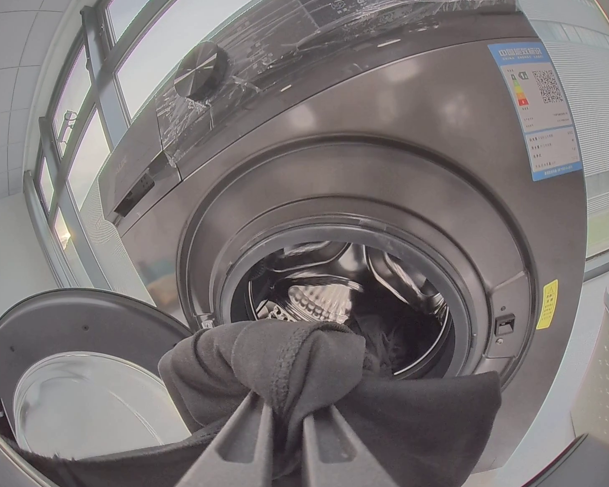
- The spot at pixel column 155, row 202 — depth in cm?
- 23.9 cm
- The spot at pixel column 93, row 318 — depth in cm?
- 19.0 cm
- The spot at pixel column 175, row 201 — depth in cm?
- 22.9 cm
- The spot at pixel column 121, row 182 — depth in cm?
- 24.1 cm
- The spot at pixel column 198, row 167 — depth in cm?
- 20.3 cm
